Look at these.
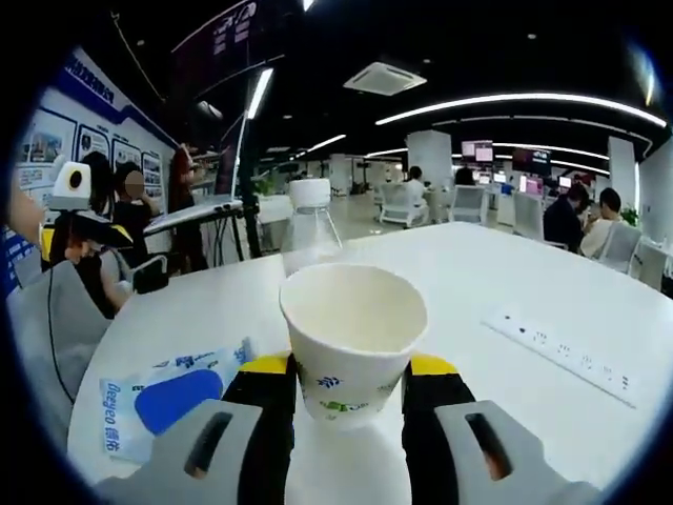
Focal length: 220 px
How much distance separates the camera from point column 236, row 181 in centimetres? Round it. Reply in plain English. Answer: Roughly 47cm.
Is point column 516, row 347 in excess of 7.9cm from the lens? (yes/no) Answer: yes
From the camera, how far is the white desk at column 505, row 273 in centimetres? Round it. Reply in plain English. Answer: About 38cm.
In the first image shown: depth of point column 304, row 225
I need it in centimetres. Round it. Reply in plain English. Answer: Looks like 16cm.
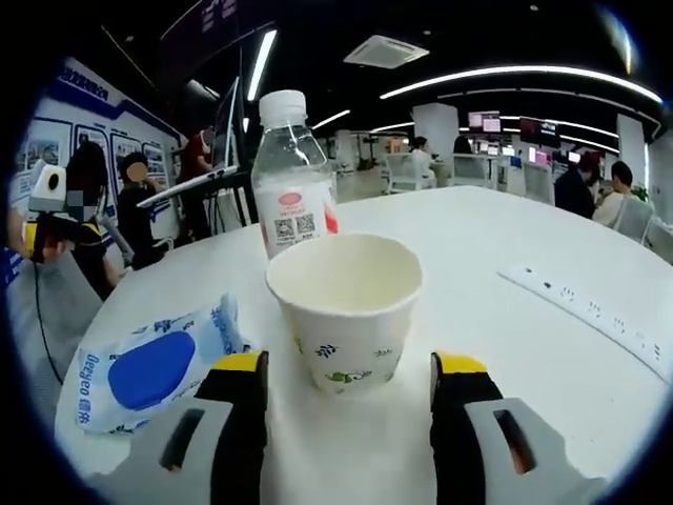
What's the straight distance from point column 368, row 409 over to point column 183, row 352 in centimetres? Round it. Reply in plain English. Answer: Approximately 15cm.
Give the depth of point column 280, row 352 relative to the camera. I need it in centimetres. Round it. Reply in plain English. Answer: Close to 15cm.
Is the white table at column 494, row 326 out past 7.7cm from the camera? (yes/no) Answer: yes
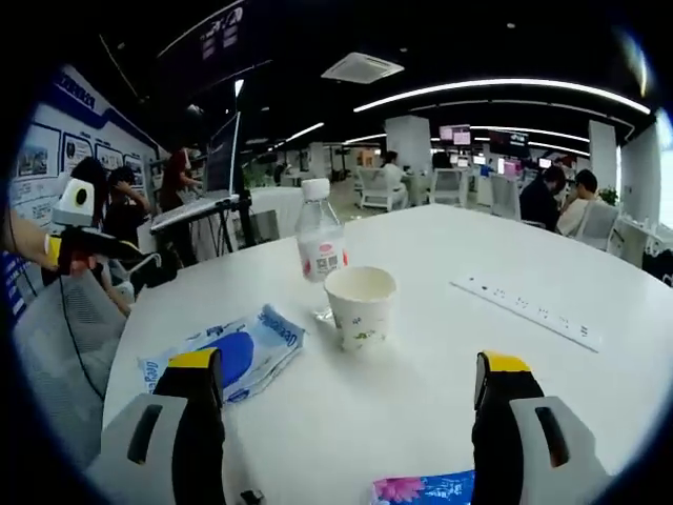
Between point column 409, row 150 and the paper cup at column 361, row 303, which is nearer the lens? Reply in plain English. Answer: It looks like the paper cup at column 361, row 303 is nearer.
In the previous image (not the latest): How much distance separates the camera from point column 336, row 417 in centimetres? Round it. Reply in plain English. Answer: 10cm from the camera.
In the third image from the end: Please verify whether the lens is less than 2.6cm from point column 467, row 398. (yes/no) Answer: no
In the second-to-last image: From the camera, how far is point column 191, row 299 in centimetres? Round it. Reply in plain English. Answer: 22cm.
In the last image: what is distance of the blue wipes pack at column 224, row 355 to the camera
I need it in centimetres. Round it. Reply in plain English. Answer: 21cm or so.
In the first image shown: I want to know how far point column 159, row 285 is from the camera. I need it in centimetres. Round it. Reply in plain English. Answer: 37cm or so.
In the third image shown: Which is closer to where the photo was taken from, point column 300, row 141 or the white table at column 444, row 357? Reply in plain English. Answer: The white table at column 444, row 357 is closer.
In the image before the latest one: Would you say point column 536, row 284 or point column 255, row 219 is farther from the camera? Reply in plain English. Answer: Looks like point column 255, row 219.
